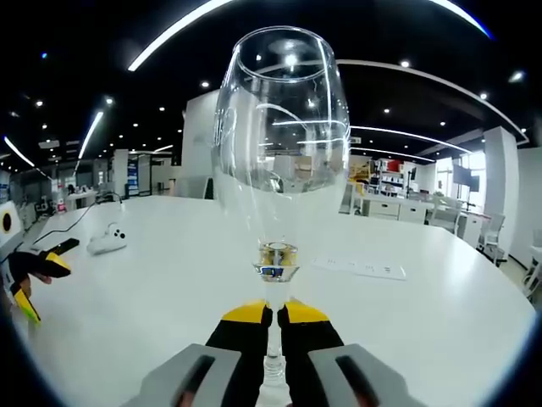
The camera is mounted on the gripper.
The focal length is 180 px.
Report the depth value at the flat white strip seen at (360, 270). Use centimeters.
It's 33.6 centimeters away.

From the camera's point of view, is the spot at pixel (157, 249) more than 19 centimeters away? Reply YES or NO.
YES

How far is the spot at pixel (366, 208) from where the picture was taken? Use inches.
Maybe 87.3 inches.

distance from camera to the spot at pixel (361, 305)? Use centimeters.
Estimated at 22.6 centimeters.

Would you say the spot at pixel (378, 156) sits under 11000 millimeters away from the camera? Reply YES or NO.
YES

